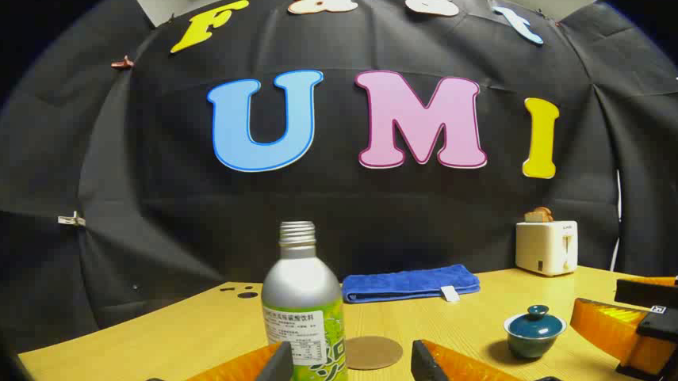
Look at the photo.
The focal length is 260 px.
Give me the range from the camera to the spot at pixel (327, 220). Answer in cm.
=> ~64.3 cm
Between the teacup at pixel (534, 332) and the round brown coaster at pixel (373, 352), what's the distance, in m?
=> ~0.209 m
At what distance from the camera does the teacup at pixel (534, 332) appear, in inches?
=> ~6.5 in
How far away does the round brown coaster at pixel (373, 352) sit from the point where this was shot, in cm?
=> ~26.6 cm
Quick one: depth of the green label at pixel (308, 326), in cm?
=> ~14.6 cm
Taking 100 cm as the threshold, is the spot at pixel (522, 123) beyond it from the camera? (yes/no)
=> No
